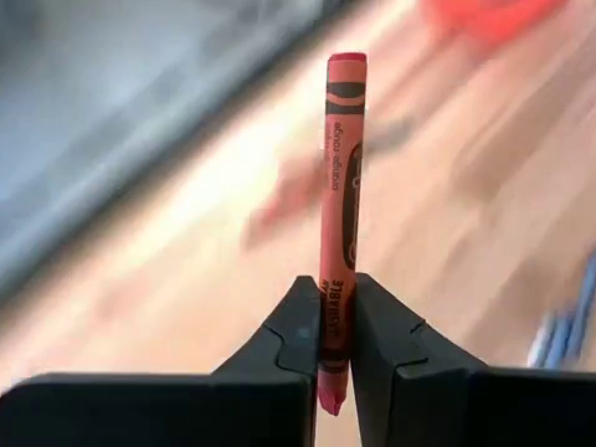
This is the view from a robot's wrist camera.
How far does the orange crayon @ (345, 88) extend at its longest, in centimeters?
~7.8 cm
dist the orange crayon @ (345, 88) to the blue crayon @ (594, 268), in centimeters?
~29.8 cm
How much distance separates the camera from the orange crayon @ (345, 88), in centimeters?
~7.8 cm
